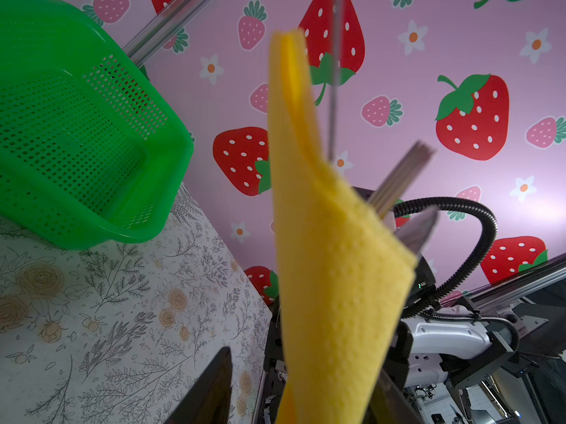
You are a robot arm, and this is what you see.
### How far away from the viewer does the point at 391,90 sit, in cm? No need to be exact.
~57 cm

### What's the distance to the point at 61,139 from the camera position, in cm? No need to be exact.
~38 cm

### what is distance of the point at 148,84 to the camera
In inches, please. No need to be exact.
~20 in

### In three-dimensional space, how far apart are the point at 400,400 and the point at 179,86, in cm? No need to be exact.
~74 cm

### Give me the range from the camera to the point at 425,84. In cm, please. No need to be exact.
~55 cm

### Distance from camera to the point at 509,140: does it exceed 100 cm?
No

